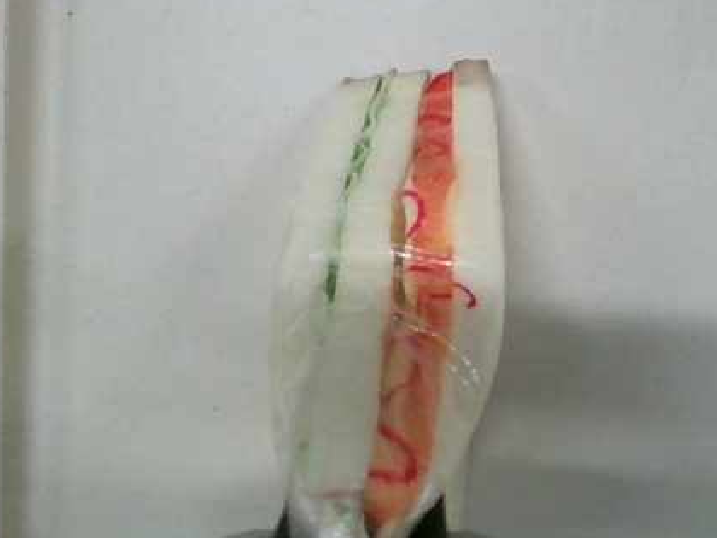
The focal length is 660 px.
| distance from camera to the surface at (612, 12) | 199 mm. |
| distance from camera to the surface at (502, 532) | 224 mm. |
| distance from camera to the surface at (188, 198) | 226 mm. |
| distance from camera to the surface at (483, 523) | 224 mm. |
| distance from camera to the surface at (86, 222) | 233 mm. |
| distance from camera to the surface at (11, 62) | 226 mm. |
